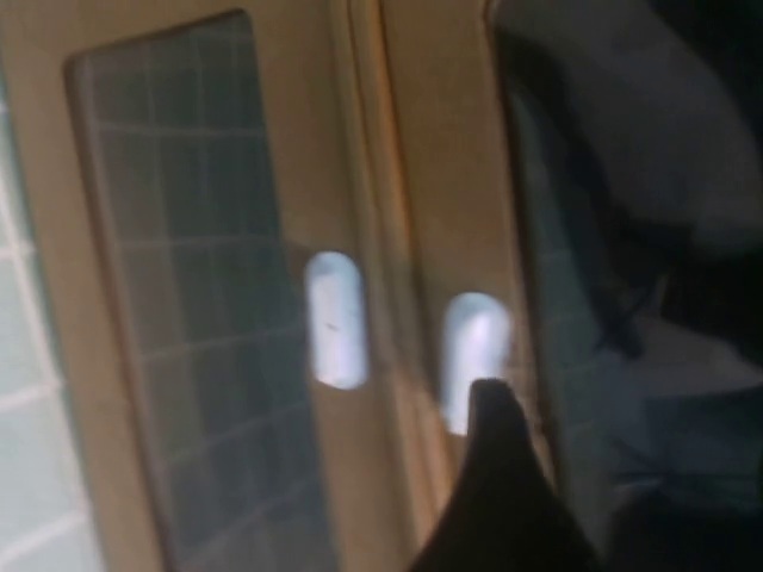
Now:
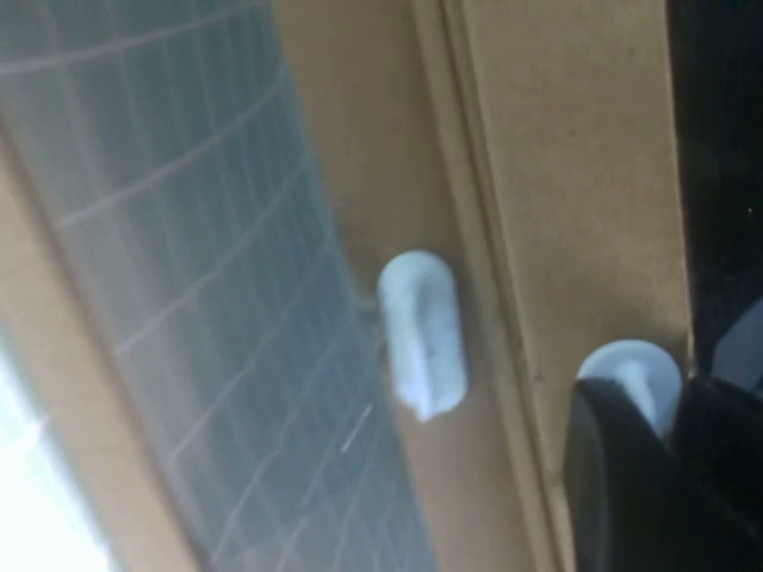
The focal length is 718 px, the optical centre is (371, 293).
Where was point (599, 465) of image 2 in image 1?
on the gripper
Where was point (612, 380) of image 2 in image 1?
moved
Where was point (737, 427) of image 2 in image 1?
on the gripper
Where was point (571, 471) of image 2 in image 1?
on the gripper
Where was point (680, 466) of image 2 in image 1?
on the gripper
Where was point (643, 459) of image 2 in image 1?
on the gripper
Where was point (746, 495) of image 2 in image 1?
on the gripper
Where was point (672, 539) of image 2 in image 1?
on the gripper
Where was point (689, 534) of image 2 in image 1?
on the gripper
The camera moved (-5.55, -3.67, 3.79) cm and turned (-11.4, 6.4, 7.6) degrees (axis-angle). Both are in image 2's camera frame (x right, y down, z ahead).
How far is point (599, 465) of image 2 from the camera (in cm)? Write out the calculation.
Match in image 1: it moves with the camera, so can't triangulate
Estimated depth ≈ 8.9 cm
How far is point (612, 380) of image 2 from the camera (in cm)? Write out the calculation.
Match in image 1: it moved, so can't triangulate
Estimated depth ≈ 11.1 cm
